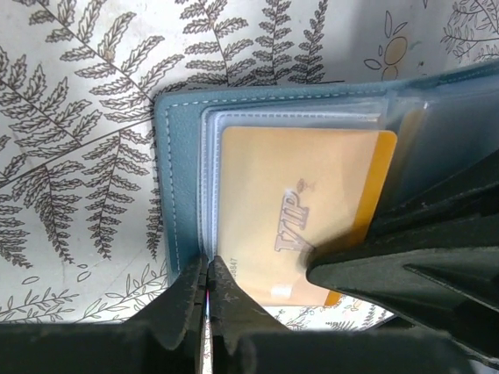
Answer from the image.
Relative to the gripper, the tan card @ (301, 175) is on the right.
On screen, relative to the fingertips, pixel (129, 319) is lower.
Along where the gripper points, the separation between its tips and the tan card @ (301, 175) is 1.2 centimetres.
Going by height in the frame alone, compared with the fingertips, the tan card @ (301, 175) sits higher.
